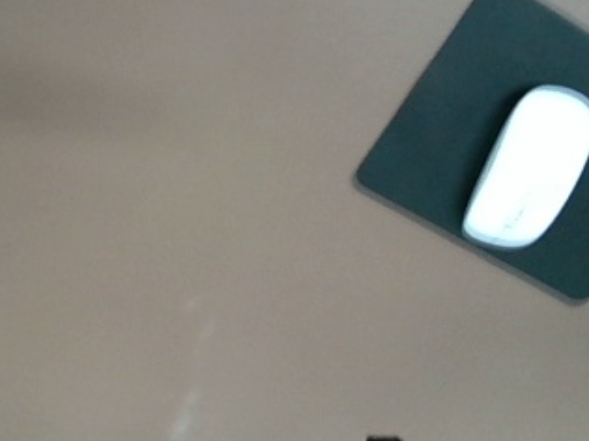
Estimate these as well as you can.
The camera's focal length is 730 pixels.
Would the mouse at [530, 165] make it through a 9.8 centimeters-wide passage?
Yes.
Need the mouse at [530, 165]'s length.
~11.3 centimeters.
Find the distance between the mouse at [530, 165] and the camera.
~46.2 centimeters.
